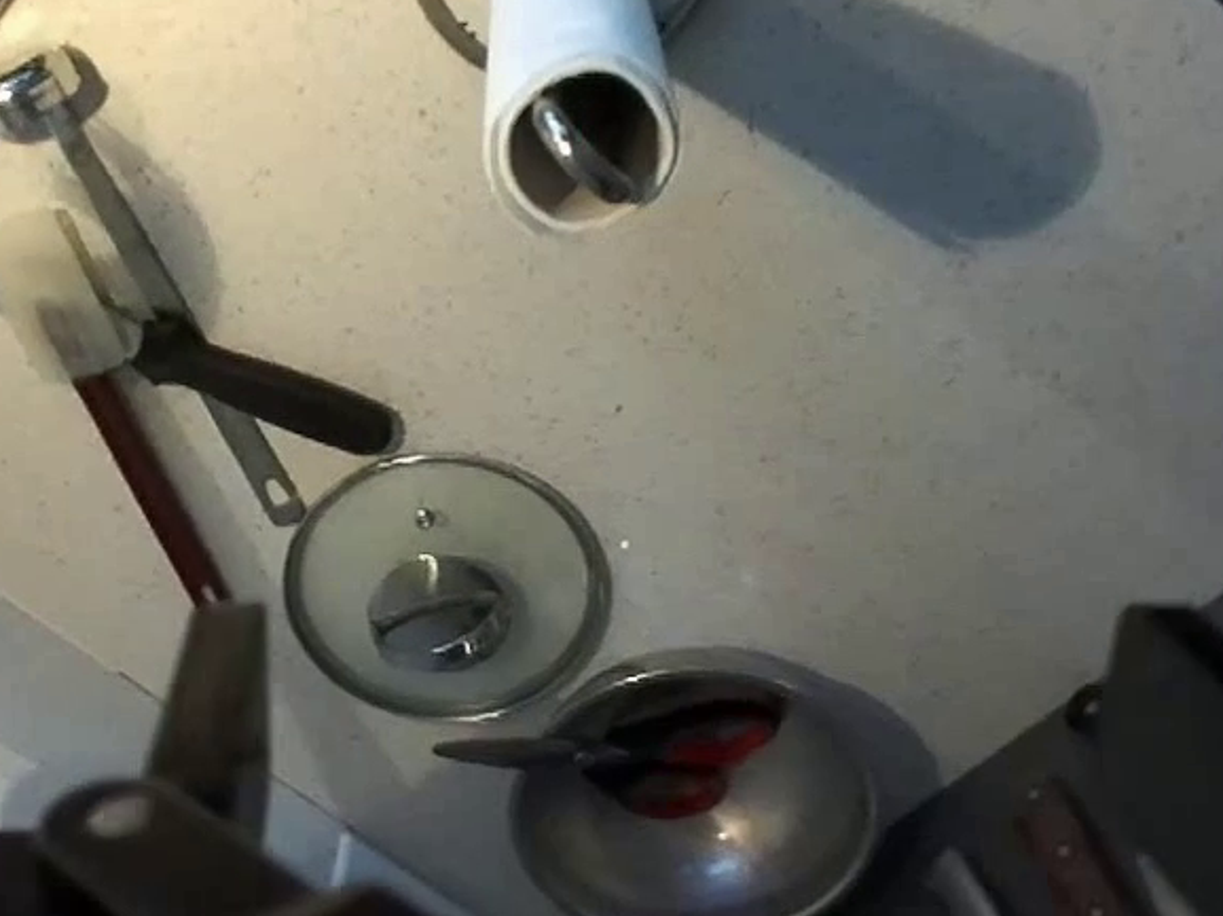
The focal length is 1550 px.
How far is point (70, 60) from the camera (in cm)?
70.9
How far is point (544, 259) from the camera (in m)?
0.74
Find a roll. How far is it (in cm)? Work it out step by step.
Position in the image: (587, 144)
Endpoints: (490, 58), (654, 30)
Apparent span = √((654 - 490)² + (58 - 30)²) = 166 px
True span ≈ 4.7 cm
Distance = focal length · true span / apparent span = 1550 · 4.7 / 166 = 43.9 cm
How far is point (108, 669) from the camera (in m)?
0.89
